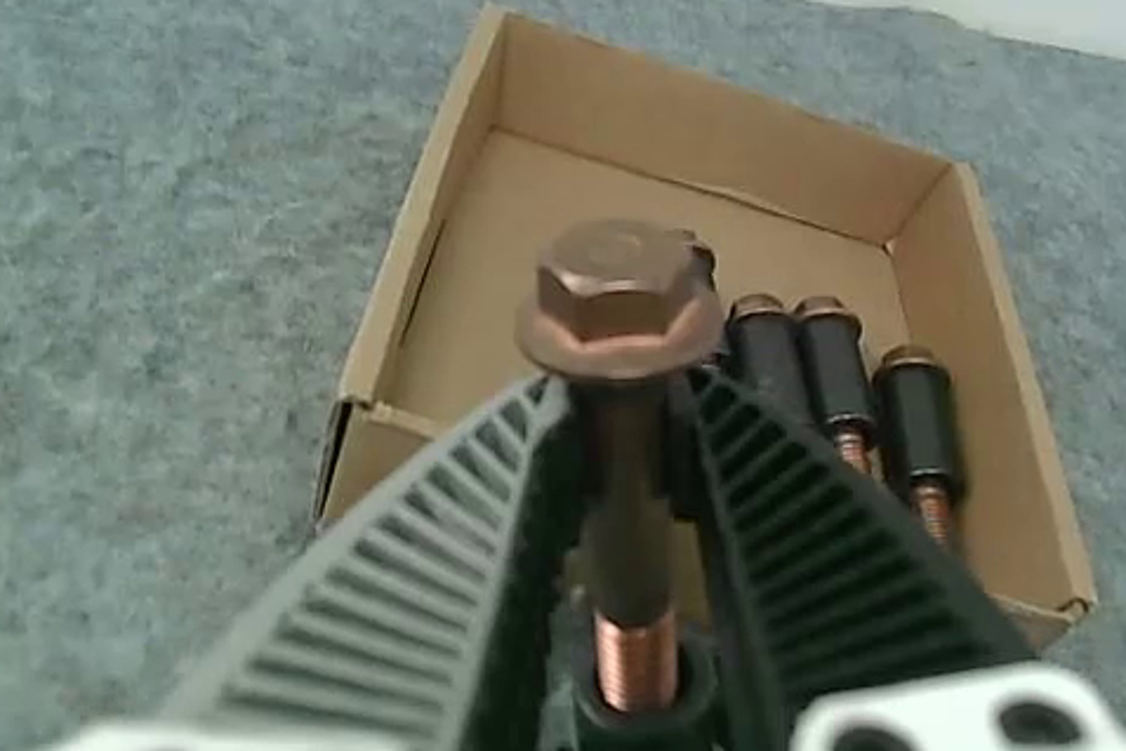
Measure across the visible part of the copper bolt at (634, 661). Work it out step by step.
Physical size ≈ 1.0 cm
Endpoints: (596, 664), (676, 658)
Apparent size = √((676 − 596)² + (664 − 658)²) = 80 px
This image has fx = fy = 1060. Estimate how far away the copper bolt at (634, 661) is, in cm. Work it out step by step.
Depth = focal length × physical size ÷ apparent size = 1060 × 1.0 ÷ 80 = 13.2 cm
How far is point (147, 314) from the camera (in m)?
0.253
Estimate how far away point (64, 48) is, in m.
0.327
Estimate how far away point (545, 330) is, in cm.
11.4
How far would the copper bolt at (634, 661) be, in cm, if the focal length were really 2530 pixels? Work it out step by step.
Depth = focal length × physical size ÷ apparent size = 2530 × 1.0 ÷ 80 = 31.6 cm
